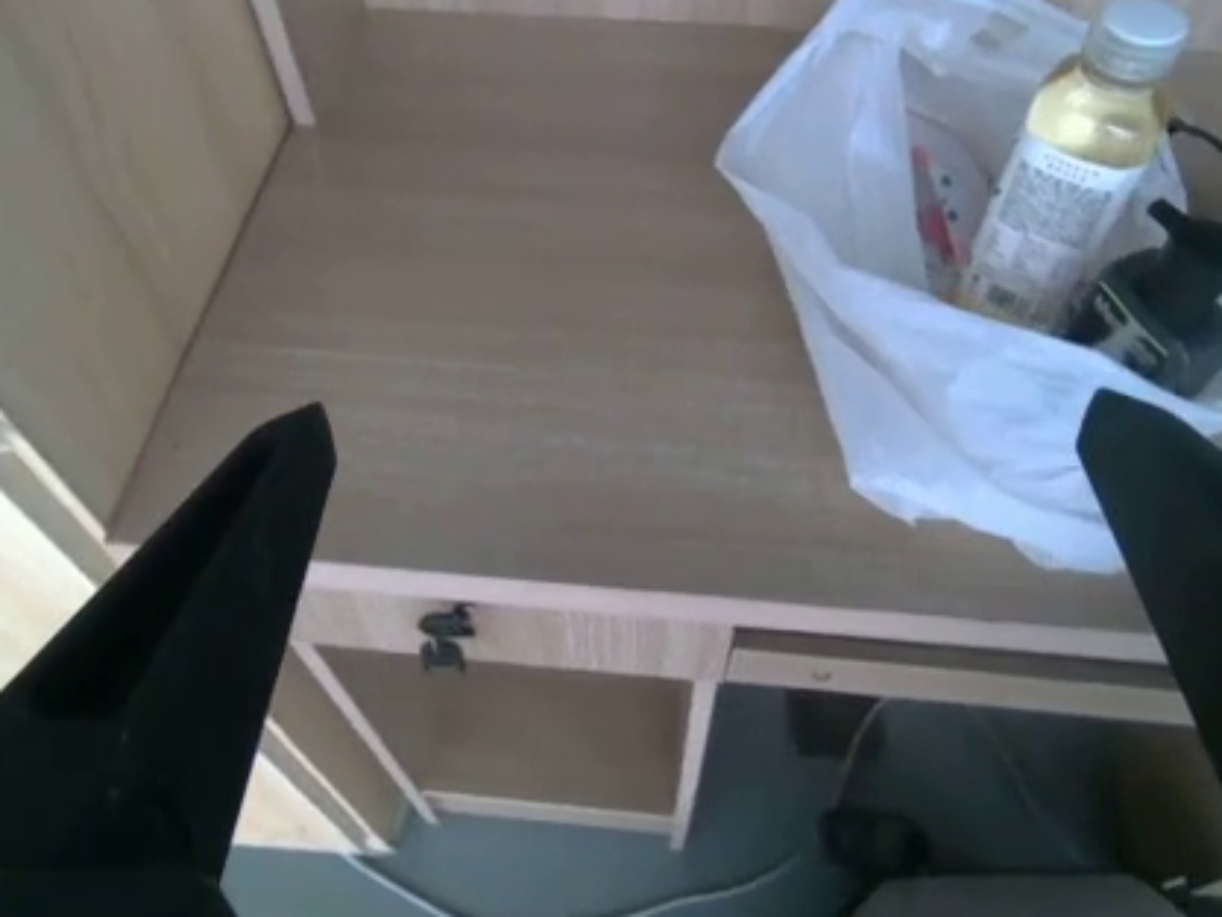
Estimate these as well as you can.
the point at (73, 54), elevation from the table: 162 mm
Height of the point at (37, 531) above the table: 29 mm
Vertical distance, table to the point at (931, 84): 65 mm
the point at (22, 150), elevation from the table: 155 mm
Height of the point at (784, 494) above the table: 0 mm
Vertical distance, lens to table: 423 mm
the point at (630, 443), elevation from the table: 0 mm
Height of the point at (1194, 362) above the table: 89 mm
